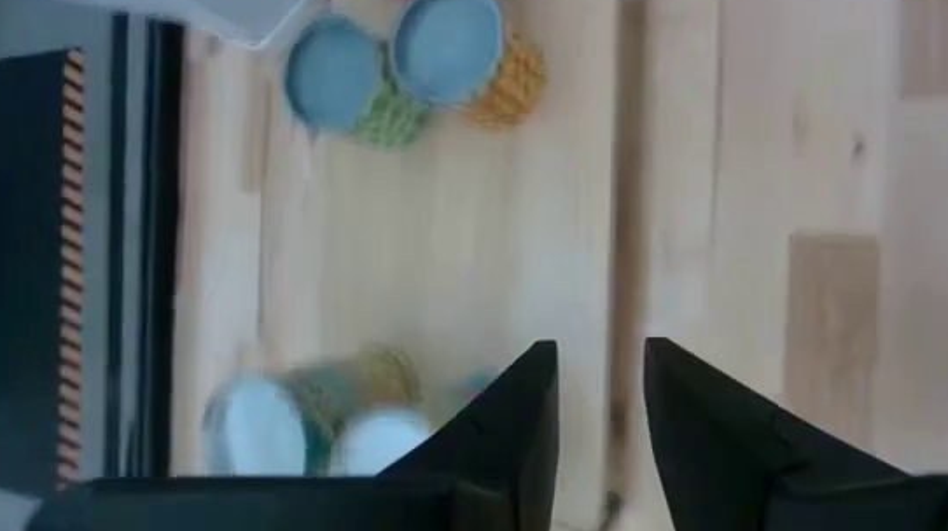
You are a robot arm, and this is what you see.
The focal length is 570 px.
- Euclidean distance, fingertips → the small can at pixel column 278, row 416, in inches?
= 8.7
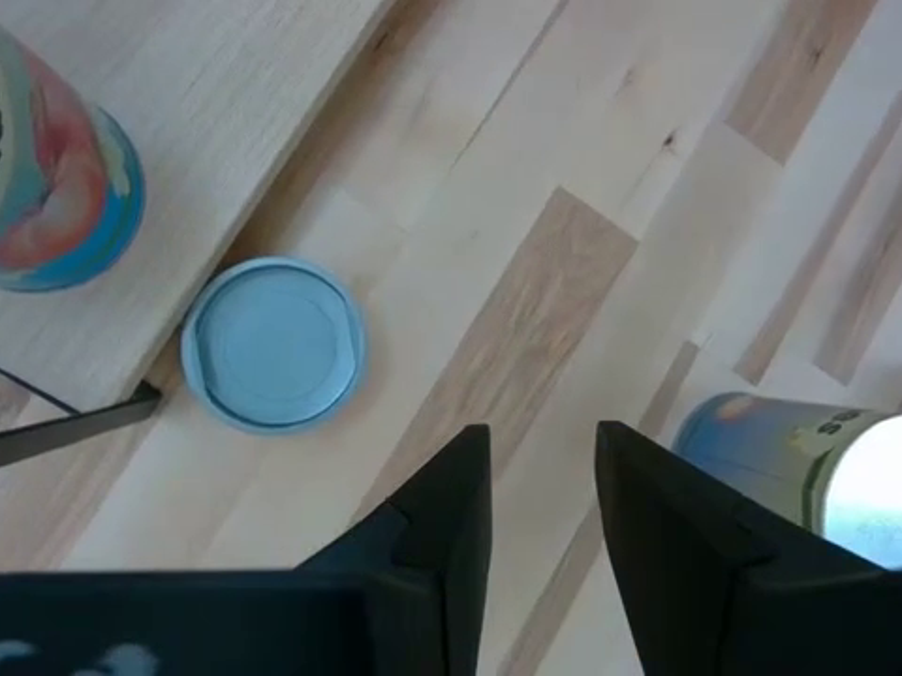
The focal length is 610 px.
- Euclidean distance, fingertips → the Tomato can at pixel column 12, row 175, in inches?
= 5.2
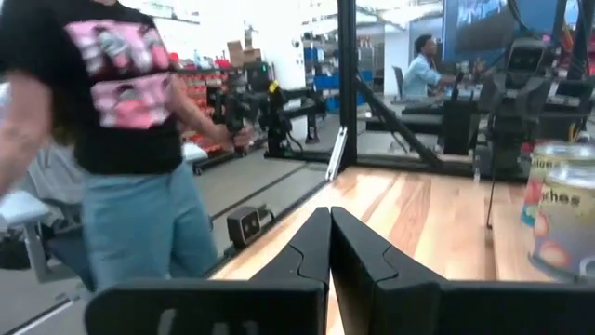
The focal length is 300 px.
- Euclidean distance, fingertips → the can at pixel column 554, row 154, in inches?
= 15.4
